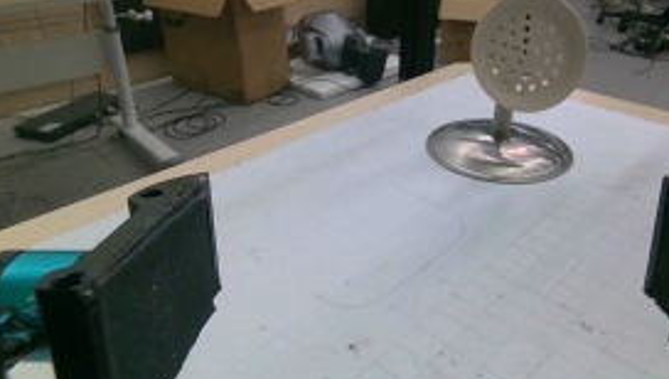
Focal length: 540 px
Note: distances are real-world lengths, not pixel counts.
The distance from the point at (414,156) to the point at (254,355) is twenty-eight centimetres.
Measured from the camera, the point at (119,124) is two hundred nine centimetres away.
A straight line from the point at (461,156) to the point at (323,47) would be two hundred twenty-one centimetres long.
